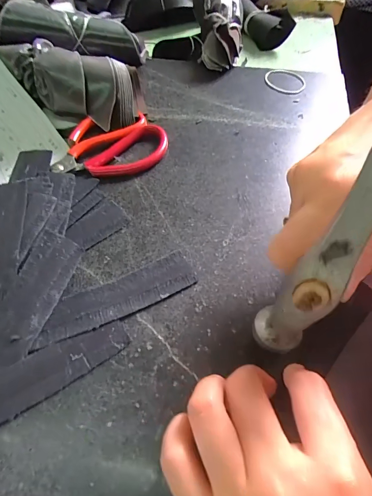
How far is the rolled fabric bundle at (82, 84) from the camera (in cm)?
35.5
